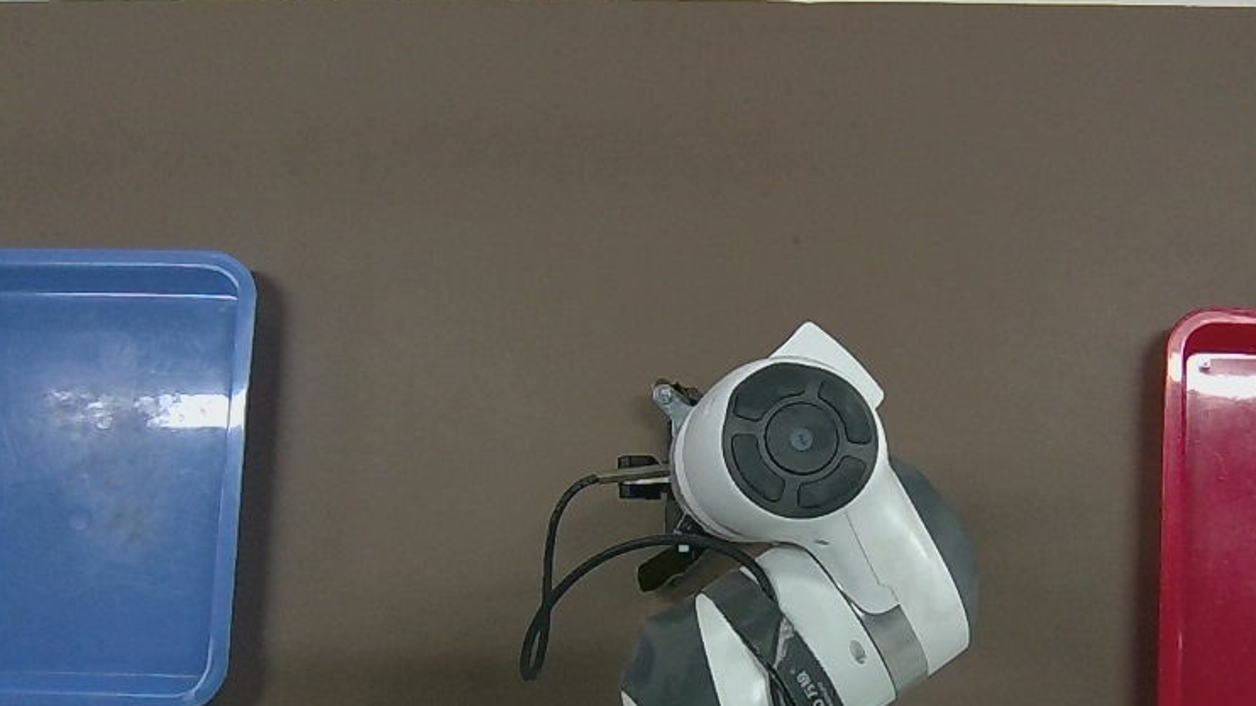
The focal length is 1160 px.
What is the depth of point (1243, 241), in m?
0.878
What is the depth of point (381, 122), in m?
0.888
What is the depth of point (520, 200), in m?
0.883
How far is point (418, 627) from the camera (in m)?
0.848
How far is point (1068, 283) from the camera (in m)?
0.875
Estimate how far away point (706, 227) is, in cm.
88.0
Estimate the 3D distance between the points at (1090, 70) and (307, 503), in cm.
67.4
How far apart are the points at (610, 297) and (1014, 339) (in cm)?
30.7
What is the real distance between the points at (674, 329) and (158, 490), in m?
0.396
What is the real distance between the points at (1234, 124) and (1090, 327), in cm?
19.4
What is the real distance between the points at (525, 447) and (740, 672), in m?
0.398
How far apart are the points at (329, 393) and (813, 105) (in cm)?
42.5
